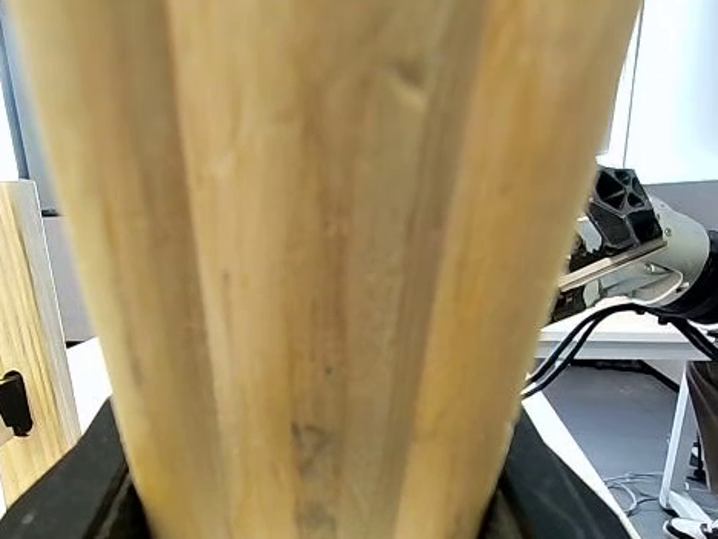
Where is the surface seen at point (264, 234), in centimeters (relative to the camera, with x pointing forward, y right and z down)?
(4.3, -0.9, -0.3)

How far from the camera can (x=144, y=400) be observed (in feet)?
0.163

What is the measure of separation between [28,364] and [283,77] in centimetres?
24.5

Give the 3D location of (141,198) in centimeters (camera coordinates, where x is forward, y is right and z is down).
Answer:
(4.3, -2.0, -0.6)

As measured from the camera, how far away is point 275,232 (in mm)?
43

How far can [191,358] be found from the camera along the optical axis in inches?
1.89

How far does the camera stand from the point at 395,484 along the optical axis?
0.053m

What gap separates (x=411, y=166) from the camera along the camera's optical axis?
0.139 ft

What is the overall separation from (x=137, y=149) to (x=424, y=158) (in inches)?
0.98

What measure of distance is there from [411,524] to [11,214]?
0.235 meters

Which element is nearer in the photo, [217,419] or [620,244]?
[217,419]

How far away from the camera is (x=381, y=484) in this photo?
2.09 inches

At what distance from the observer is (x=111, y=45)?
3.9 cm

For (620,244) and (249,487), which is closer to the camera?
(249,487)

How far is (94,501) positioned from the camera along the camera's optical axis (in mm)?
52

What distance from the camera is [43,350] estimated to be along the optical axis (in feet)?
0.716

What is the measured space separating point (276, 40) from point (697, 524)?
157.6cm

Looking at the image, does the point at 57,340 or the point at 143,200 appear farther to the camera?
the point at 57,340

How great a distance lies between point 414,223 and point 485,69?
0.013 metres

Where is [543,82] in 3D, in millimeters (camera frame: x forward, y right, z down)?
(41, 15, -15)

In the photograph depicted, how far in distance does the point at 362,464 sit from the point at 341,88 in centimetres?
3.9
